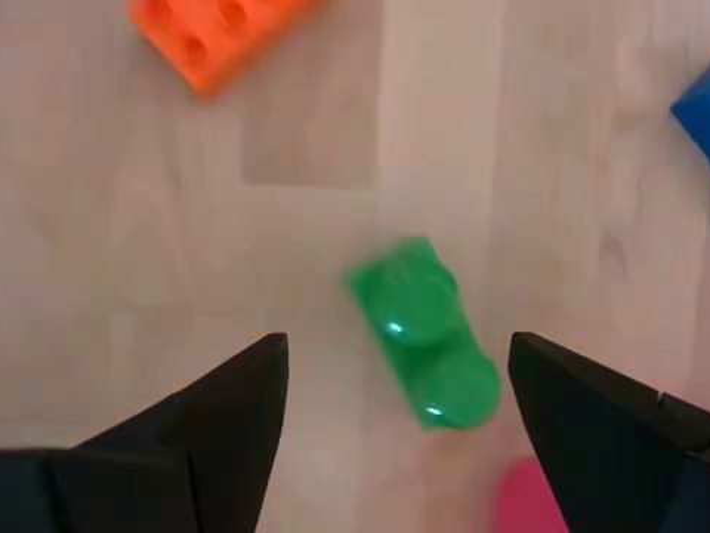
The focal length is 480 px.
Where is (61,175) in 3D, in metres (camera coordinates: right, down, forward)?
(-0.100, -0.031, 0.161)

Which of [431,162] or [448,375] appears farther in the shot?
[431,162]

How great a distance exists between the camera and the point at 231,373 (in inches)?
3.21

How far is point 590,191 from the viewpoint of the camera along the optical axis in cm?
18.8

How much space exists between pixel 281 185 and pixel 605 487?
0.134 m

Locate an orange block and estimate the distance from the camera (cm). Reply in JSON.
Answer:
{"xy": [221, 30], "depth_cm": 14.6}

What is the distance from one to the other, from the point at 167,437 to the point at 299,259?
0.117m

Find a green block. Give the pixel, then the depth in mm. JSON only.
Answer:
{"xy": [420, 351], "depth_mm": 151}

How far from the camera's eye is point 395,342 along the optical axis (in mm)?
152

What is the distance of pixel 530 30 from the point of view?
180mm

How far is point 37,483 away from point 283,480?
158 millimetres

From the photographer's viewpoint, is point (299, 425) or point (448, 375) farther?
point (299, 425)

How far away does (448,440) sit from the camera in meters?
0.187

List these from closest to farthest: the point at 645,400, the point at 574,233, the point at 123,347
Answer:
1. the point at 645,400
2. the point at 123,347
3. the point at 574,233

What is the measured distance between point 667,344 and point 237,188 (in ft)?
0.602

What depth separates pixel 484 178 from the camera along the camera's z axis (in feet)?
0.596

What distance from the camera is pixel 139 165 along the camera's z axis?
0.539 ft

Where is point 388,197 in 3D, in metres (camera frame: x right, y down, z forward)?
(0.012, -0.025, 0.177)

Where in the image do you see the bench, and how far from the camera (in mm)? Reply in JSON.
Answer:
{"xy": [99, 222], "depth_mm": 164}

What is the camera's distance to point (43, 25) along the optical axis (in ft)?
0.515
